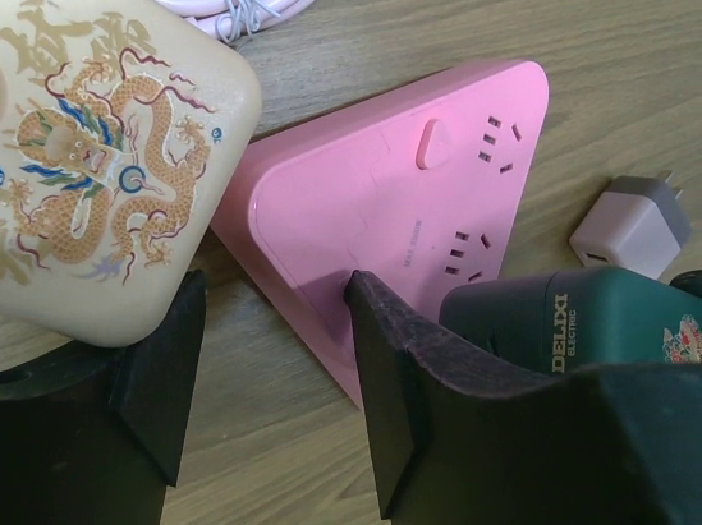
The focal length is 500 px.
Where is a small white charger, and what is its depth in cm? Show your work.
Location: (632, 225)
Endpoints: (597, 200), (676, 256)
Size in the image = sqrt((676 - 597)^2 + (256 - 200)^2) = 97 px
Physical size: about 4.5 cm
Distance = focal length * physical size / size in the image = 500 * 4.5 / 97 = 23.2 cm
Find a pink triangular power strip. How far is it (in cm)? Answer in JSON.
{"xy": [395, 185], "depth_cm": 15.2}
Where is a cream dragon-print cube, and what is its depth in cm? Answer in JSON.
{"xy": [51, 129], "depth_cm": 7.1}
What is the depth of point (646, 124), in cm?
25.7
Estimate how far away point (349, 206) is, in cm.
14.4
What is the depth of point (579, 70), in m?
0.233
